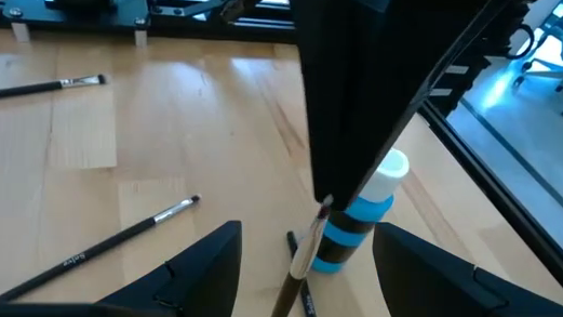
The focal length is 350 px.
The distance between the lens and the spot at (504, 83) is 2.711 meters.
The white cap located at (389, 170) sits 0.176 meters from the camera.
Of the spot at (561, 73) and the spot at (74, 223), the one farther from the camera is the spot at (561, 73).
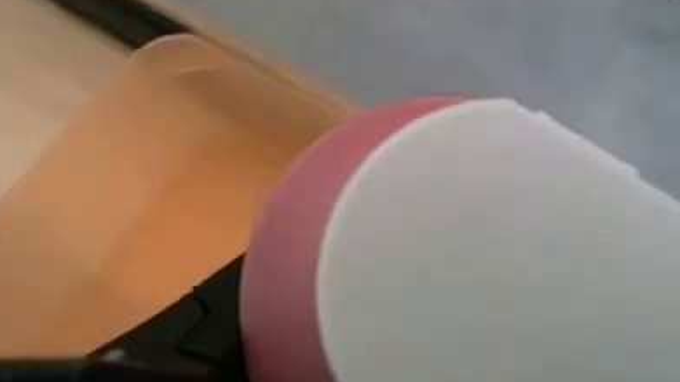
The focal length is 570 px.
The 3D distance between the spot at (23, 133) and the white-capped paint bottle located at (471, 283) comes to 0.283 meters.
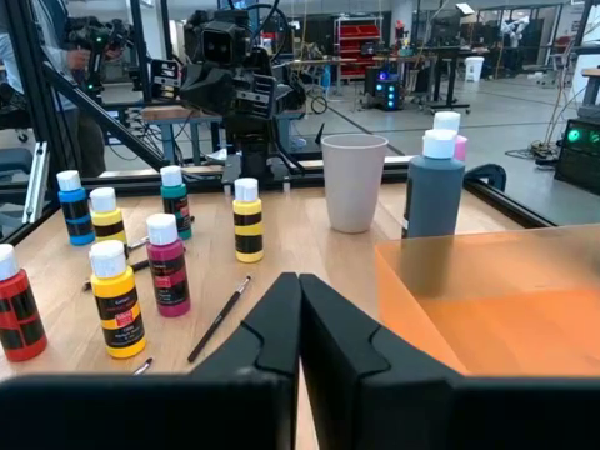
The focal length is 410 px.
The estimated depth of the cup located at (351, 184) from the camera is 0.531 meters.
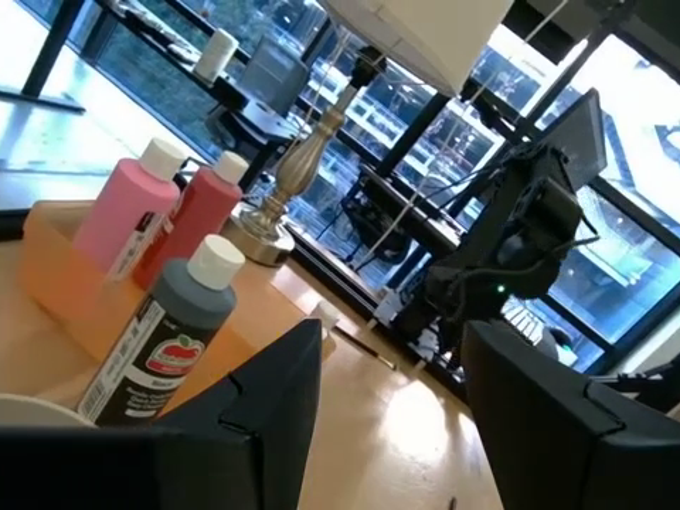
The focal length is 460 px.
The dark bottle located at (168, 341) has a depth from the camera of 0.269 meters.
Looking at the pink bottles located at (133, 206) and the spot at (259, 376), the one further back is the pink bottles located at (133, 206).
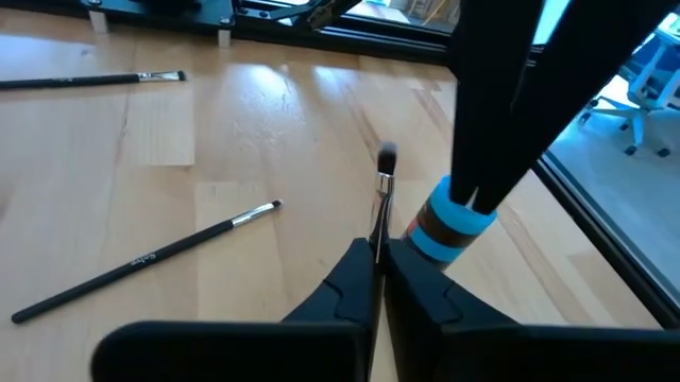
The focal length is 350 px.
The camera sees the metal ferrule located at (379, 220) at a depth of 0.101 meters.
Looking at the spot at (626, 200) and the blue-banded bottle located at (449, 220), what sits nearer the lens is the blue-banded bottle located at (449, 220).
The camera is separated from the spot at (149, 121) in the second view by 0.282 meters.
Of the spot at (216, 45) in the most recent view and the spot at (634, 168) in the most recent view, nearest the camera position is the spot at (216, 45) in the most recent view.
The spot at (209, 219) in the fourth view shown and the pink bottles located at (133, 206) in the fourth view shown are 0.114 meters apart.
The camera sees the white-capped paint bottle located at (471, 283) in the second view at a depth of 0.056 meters.
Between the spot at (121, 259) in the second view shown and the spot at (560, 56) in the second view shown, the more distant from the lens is the spot at (560, 56) in the second view shown.
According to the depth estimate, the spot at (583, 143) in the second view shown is 0.061 meters from the camera.
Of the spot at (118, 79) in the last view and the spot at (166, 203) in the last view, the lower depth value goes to the spot at (166, 203) in the last view.
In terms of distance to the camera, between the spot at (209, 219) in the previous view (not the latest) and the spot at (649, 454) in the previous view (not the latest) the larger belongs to the spot at (209, 219) in the previous view (not the latest).
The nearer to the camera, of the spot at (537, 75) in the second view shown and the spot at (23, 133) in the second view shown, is the spot at (23, 133) in the second view shown.
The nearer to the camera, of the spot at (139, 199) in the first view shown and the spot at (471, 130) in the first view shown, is the spot at (139, 199) in the first view shown.
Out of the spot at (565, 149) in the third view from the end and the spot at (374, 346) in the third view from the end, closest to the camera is the spot at (374, 346) in the third view from the end.
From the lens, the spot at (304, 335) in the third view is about 0.089 meters away.
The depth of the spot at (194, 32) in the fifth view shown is 0.344 meters.
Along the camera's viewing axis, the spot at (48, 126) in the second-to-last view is 2.593 meters out.
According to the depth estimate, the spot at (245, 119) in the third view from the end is 0.688 meters from the camera.
